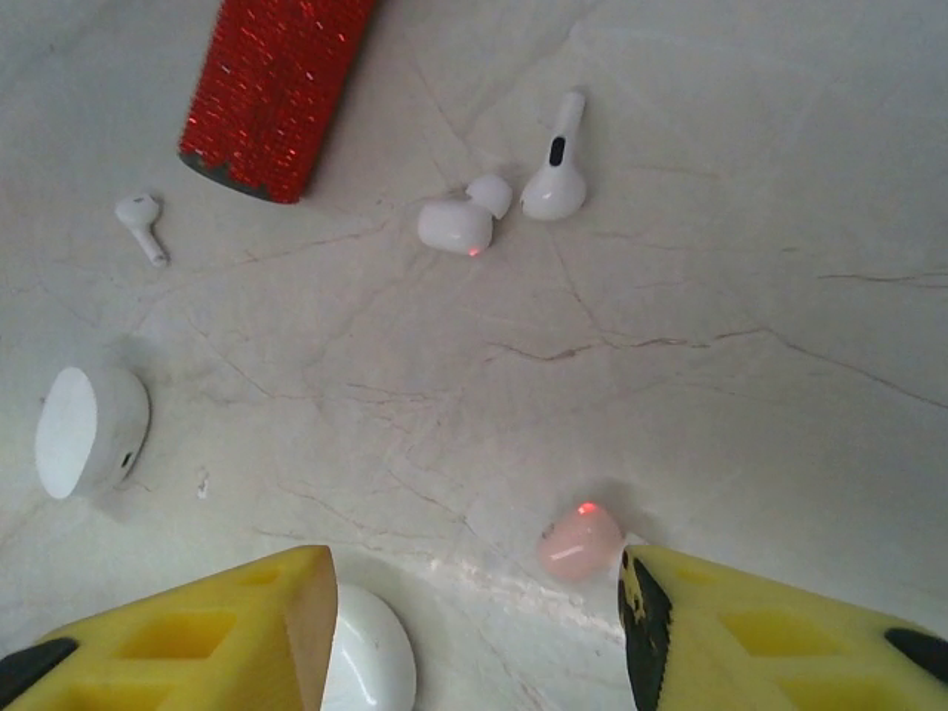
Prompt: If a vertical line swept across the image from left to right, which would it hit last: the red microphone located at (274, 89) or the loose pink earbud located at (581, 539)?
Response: The loose pink earbud

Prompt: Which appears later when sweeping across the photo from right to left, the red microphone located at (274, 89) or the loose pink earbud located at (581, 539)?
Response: The red microphone

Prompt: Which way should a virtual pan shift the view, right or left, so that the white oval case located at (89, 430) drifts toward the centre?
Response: Left

